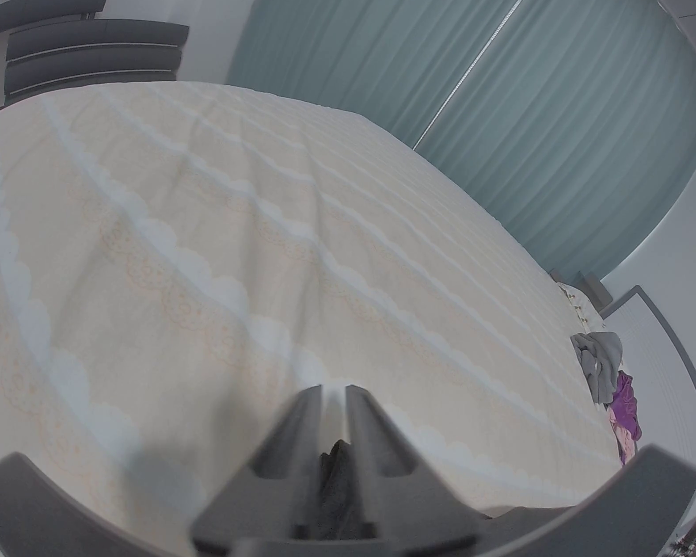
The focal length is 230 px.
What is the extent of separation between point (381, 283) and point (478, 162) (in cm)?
141.2

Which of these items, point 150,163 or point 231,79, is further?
point 231,79

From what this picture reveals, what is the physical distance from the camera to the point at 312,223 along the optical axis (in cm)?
18.0

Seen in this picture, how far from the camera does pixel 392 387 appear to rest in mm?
129

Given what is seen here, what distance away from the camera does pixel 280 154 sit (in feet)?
0.79

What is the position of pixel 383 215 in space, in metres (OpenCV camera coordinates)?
(0.043, -0.075, 0.269)

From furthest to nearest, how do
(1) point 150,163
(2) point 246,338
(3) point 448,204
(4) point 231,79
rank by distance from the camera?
1. (4) point 231,79
2. (3) point 448,204
3. (1) point 150,163
4. (2) point 246,338

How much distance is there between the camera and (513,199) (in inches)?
47.03

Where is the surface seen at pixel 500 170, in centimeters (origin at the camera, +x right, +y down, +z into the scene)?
(91.4, -63.3, 114.5)

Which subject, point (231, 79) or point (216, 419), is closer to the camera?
point (216, 419)

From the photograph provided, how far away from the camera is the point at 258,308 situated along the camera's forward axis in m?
0.11

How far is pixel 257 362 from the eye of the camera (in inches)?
3.83

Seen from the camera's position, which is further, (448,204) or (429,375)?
(448,204)

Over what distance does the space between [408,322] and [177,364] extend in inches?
5.91

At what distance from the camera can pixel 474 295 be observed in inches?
10.70

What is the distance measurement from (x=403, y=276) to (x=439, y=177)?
0.79 m

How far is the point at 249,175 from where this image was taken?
0.18 metres

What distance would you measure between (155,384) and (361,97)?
5.329 feet

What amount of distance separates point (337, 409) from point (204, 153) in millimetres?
231

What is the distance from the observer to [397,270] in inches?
8.24

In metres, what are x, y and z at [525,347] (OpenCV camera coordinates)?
(0.250, 0.097, 0.269)

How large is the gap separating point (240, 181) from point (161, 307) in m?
0.13

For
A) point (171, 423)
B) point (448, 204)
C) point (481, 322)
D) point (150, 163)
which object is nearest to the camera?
point (171, 423)
